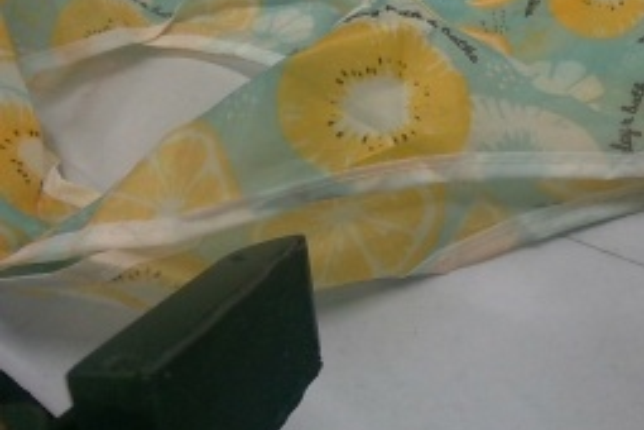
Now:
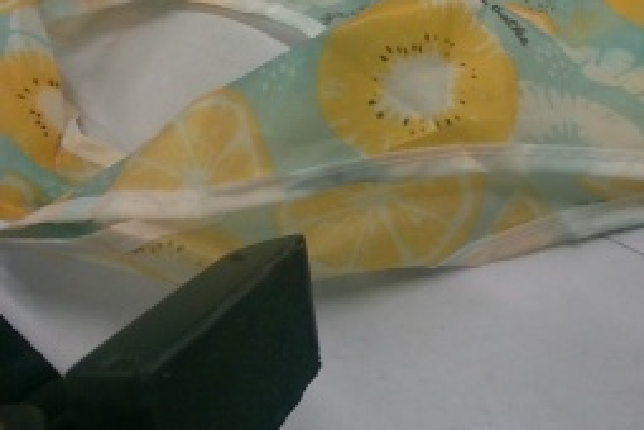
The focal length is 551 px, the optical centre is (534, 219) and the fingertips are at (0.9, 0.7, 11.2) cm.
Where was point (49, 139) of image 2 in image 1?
[31, 186]
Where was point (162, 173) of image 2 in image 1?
[138, 204]
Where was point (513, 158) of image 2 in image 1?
[469, 166]
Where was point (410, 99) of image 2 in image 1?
[367, 118]
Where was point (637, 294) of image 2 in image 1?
[597, 287]
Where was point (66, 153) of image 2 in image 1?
[48, 198]
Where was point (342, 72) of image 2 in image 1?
[301, 96]
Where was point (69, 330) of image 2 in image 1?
[54, 367]
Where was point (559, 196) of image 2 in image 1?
[517, 200]
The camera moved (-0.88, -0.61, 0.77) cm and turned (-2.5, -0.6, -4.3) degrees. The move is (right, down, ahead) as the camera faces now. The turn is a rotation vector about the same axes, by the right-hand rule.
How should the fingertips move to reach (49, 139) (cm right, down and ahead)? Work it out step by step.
Match in image 1: (31, 186)
Lens distortion: small
Without the rotation = (31, 186) rotated by (2.5, 0.6, 4.3) degrees = (44, 125)
Disparity in y = 125 − 139 = -14 px
Pixels from centre = 125 − 219 = -94 px
Depth = (focal length × move down − pixels from centre × move ahead) ÷ disparity = (551 × (-0.61) − (-94) × 0.77) ÷ (-14) = (-336.11 − (-72.38)) ÷ (-14) = -263.73 ÷ (-14) = 18.8 cm
Right of the camera ≈ -16.7 cm
Down from the camera ≈ -2.8 cm
Offset = (right, down, depth) − fingertips = (-16.7, -2.8, 18.8) − (0.9, 0.7, 11.2) = (-17.6, -3.5, 7.6) cm
Would the fingertips close on that exact spot? no
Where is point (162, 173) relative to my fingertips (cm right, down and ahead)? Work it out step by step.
Match in image 1: (138, 204)
Lens distortion: small
Without the rotation = (138, 204) rotated by (2.5, 0.6, 4.3) degrees = (149, 151)
Disparity in y = 151 − 173 = -22 px
Pixels from centre = 151 − 219 = -68 px
Depth = (focal length × move down − pixels from centre × move ahead) ÷ disparity = (551 × (-0.61) − (-68) × 0.77) ÷ (-22) = (-336.11 − (-52.36)) ÷ (-22) = -283.75 ÷ (-22) = 12.9 cm
Right of the camera = (x − centre x) × depth ÷ focal length = (162 − 534) × 12.9 ÷ 551 = -8.7 cm
Down from the camera = (y − centre y) × depth ÷ focal length = (173 − 219) × 12.9 ÷ 551 = -1.1 cm
Offset = (right, down, depth) − fingertips = (-8.7, -1.1, 12.9) − (0.9, 0.7, 11.2) = (-9.6, -1.8, 1.7) cm
Would the fingertips close on that exact spot? no
